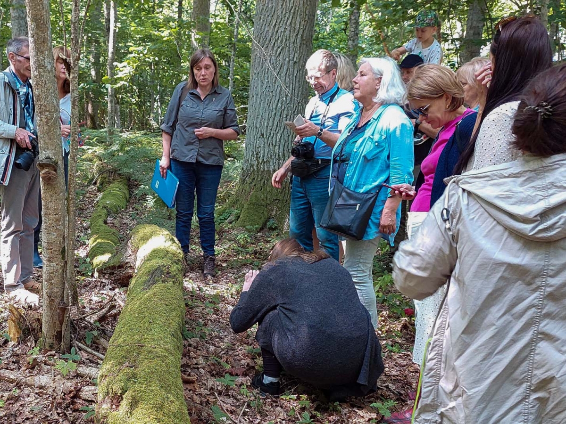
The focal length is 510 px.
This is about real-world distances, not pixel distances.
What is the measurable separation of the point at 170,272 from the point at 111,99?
1027 centimetres

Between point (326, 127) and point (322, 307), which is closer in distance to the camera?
point (322, 307)

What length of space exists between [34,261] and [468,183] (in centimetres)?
463

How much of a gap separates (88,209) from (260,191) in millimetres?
3114

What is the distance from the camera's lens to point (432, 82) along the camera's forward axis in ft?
10.8

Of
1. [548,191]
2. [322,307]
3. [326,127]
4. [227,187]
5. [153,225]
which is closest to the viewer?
[548,191]

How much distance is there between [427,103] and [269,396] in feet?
7.06

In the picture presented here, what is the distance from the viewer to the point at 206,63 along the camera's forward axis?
508 cm

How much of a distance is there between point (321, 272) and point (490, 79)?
4.71ft

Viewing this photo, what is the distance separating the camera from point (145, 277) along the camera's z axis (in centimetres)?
405

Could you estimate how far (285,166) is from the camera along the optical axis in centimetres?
461

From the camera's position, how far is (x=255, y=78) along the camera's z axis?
6.60 m

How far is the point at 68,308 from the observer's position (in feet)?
10.5

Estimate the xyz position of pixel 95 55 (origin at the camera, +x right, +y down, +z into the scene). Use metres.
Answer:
(-6.29, -5.26, 16.87)

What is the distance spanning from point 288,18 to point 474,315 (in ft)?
17.8

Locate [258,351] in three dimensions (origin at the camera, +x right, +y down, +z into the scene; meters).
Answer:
(-0.19, 1.06, 3.88)

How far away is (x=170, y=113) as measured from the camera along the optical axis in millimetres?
5266

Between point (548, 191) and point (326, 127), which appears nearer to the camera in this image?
point (548, 191)

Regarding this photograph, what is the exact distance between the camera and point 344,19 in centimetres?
2047

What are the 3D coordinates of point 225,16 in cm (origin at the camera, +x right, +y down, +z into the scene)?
(-203, -691, 1804)

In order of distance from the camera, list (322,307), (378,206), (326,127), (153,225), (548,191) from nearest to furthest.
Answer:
(548,191) → (322,307) → (378,206) → (326,127) → (153,225)

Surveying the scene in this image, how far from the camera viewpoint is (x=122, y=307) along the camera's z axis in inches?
159

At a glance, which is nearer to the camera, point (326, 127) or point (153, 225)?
point (326, 127)
